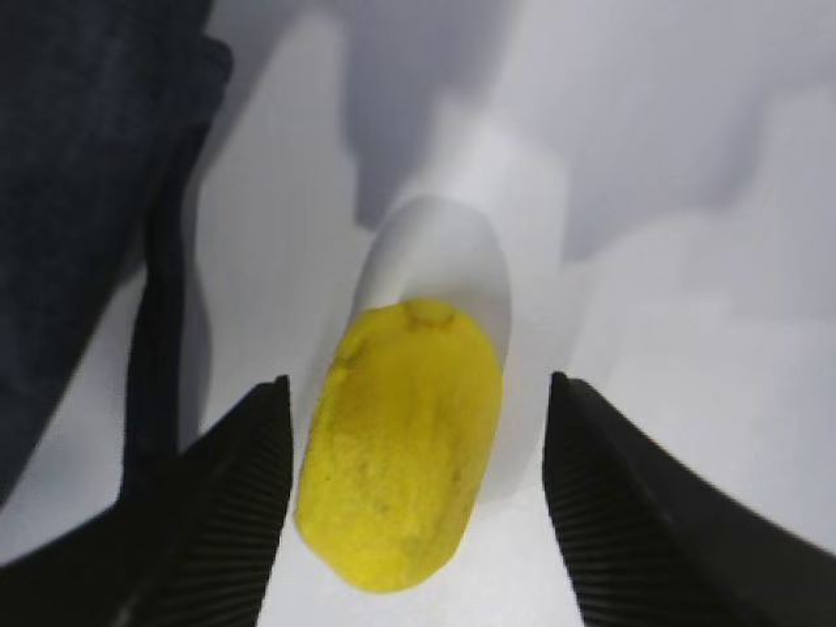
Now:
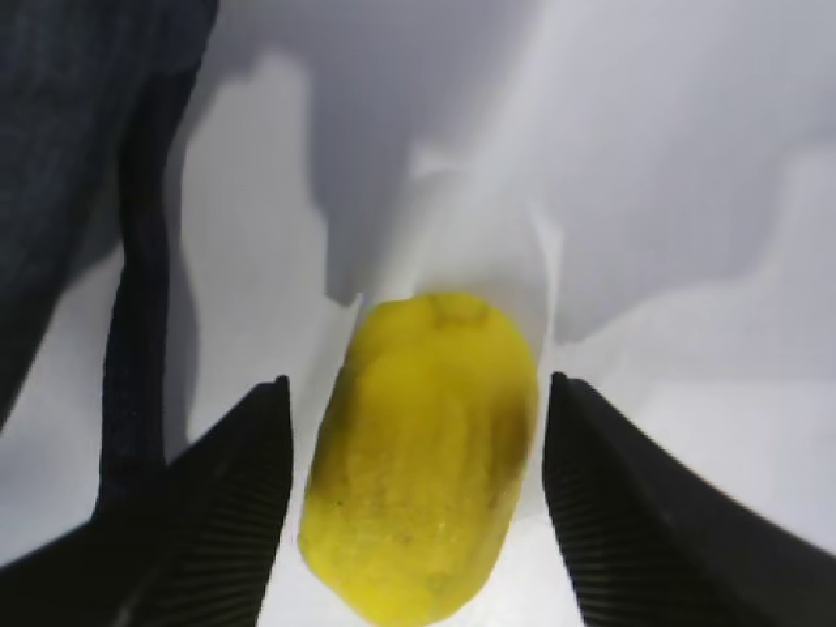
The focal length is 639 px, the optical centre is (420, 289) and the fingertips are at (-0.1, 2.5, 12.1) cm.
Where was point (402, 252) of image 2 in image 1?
[386, 267]
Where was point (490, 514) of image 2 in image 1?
[454, 485]
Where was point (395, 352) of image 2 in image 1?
[374, 350]
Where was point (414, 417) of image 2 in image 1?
[390, 403]
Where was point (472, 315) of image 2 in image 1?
[440, 319]
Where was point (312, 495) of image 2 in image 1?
[305, 472]
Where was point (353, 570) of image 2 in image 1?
[339, 537]
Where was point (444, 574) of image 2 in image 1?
[415, 537]
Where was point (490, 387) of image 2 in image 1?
[454, 378]
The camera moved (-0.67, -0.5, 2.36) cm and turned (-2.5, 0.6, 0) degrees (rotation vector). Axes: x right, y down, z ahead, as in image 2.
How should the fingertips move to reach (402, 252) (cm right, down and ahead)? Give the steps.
Match in image 1: (386, 267)
Lens distortion: small
Without the rotation = (386, 267) rotated by (2.5, -0.6, 0) degrees = (379, 239)
Shift in x = 379 - 402 = -23 px
Pixels from centre = 379 - 420 = -41 px
Depth = (focal length * move right - pixels from centre * move ahead) / shift = (639 * (-0.67) - (-41) * 2.36) / (-23) = (-428.13 - (-96.76)) / (-23) = -331.37 / (-23) = 14.4 cm
Right of the camera = (x - centre x) * depth / focal length = (402 - 420) * 14.4 / 639 = -0.4 cm
Down from the camera = (y - centre y) * depth / focal length = (252 - 289) * 14.4 / 639 = -0.8 cm
Offset = (right, down, depth) - fingertips = (-0.4, -0.8, 14.4) - (-0.1, 2.5, 12.1) = (-0.3, -3.3, 2.3) cm
Would closing now pinch that exact spot? no
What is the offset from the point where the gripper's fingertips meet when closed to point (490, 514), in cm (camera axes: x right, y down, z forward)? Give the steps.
Match in image 1: (454, 485)
Lens distortion: small
Without the rotation = (454, 485) rotated by (2.5, -0.6, 0) degrees = (447, 455)
Shift in y = 455 - 514 = -59 px
Pixels from centre = 455 - 289 = 166 px
Depth = (focal length * move down - pixels from centre * move ahead) / shift = (639 * (-0.5) - 166 * 2.36) / (-59) = (-319.5 - 391.76) / (-59) = -711.26 / (-59) = 12.1 cm
Right of the camera = (x - centre x) * depth / focal length = (490 - 420) * 12.1 / 639 = 1.3 cm
Down from the camera = (y - centre y) * depth / focal length = (514 - 289) * 12.1 / 639 = 4.3 cm
Offset = (right, down, depth) - fingertips = (1.3, 4.3, 12.1) - (-0.1, 2.5, 12.1) = (1.4, 1.8, 0.0) cm
Would closing now pinch that exact spot? maybe
